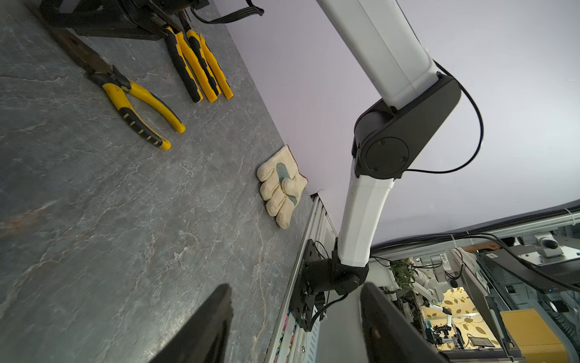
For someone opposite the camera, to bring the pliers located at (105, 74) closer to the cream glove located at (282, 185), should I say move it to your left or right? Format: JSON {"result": "left"}
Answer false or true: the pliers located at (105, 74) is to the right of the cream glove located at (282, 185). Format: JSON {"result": "false"}
